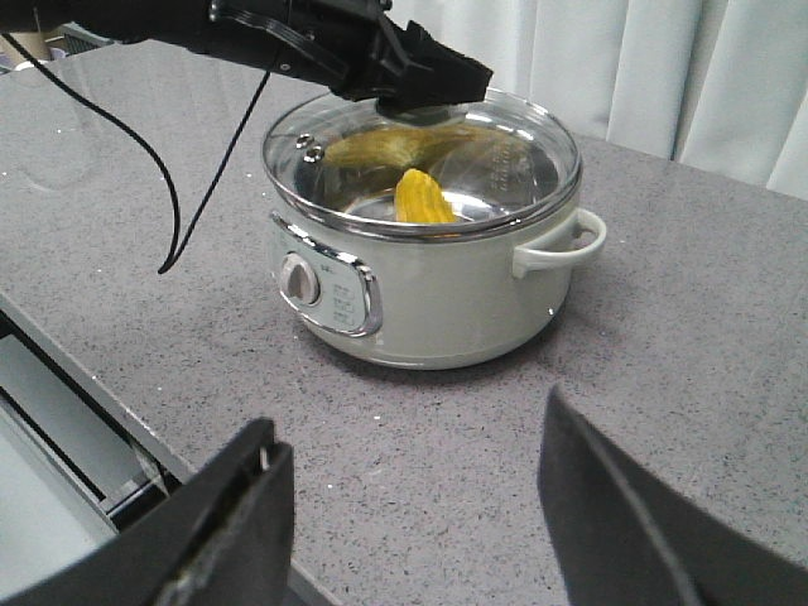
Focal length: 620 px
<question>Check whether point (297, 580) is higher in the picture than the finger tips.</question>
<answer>No.</answer>
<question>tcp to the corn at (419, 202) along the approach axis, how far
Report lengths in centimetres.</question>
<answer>40.3 centimetres.</answer>
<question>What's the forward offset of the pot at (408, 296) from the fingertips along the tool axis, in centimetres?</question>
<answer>28.6 centimetres from the fingertips.</answer>
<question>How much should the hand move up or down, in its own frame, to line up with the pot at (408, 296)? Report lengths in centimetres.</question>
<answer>The gripper's vertical error to the pot at (408, 296), expressed in its own frame, is 7.9 centimetres down.</answer>
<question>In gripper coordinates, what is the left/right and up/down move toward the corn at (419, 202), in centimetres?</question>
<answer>The gripper should go 1.0 centimetres to the right and 4.2 centimetres down.</answer>
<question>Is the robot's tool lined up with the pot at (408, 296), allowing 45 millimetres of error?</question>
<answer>No.</answer>
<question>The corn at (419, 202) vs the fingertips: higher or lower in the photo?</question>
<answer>The corn at (419, 202) is higher in the photo.</answer>
